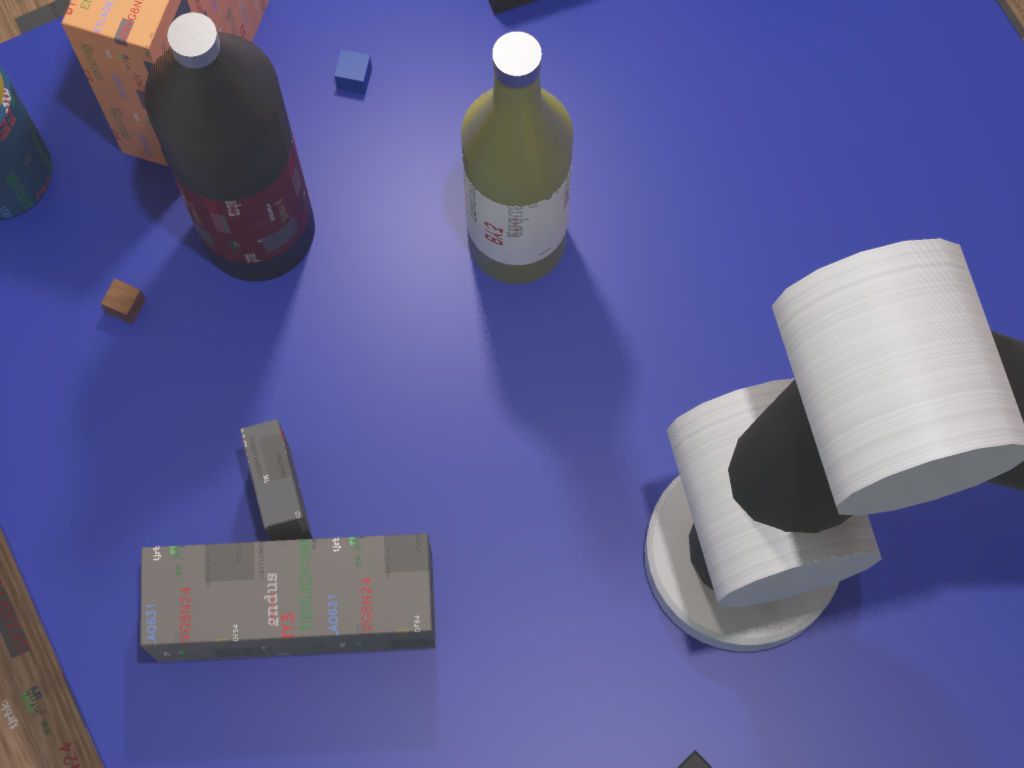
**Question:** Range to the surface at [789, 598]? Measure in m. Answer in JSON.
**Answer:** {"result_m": 1.34}

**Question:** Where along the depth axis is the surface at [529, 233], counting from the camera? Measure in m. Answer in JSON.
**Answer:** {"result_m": 1.35}

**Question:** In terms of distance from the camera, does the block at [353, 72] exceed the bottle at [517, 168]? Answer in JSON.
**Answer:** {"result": true}

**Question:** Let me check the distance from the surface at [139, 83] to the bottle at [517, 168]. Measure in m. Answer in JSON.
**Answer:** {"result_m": 0.29}

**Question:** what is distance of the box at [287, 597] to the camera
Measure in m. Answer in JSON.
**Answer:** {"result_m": 1.30}

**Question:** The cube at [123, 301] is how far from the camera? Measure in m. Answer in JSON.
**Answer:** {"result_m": 1.42}

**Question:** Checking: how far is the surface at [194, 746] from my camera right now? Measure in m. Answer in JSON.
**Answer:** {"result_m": 1.34}

